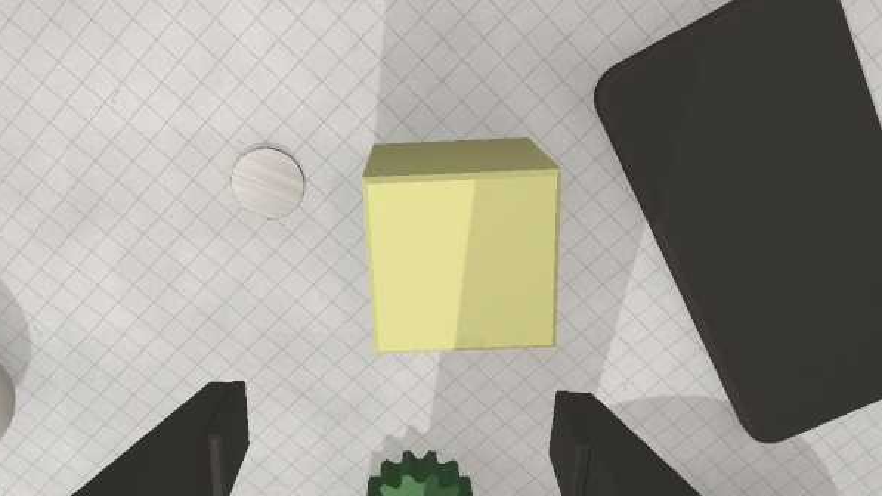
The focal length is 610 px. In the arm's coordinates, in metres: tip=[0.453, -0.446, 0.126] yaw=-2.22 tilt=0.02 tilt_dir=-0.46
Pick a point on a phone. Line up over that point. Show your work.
Phone: pixel (764, 197)
Going straight down, the gripper lands at: (404, 303)
Gap right in the picture ≈ 0.116 m
Gap up in the picture ≈ 0.022 m
Picture right, in the arm's axes = (cos(yaw), sin(yaw)) = (cos(-2.22), sin(-2.22)) = (-0.605, -0.797)
Picture up, in the arm's axes = (-sin(yaw), cos(yaw)) = (0.797, -0.605)
Move = gap right × picture right + gap up × picture up = 0.116 × (-0.605, -0.797) + 0.022 × (0.797, -0.605) = (-0.053, -0.106) m
Target = tip + move = (0.453, -0.446) + (-0.053, -0.106) = (0.400, -0.552) m
Distance to move = √((-0.053)² + (-0.106)²) = 0.119 m
Lined up to begin with (within 0.02 m)? 0.119 ≥ 0.02, so no
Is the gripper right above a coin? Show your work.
Coin: pixel (268, 183)
Going straight down, the gripper lands at: (404, 303)
Gap right in the picture ≈ -0.047 m
Gap up in the picture ≈ 0.020 m
Picture right, in the arm's axes = (cos(yaw), sin(yaw)) = (cos(-2.22), sin(-2.22)) = (-0.605, -0.797)
Picture up, in the arm's axes = (-sin(yaw), cos(yaw)) = (0.797, -0.605)
Move = gap right × picture right + gap up × picture up = -0.047 × (-0.605, -0.797) + 0.020 × (0.797, -0.605) = (0.044, 0.025) m
Target = tip + move = (0.453, -0.446) + (0.044, 0.025) = (0.497, -0.421) m
Distance to move = √(0.044² + 0.025²) = 0.051 m
Lined up (within 0.02 m)? 0.051 ≥ 0.02, so no
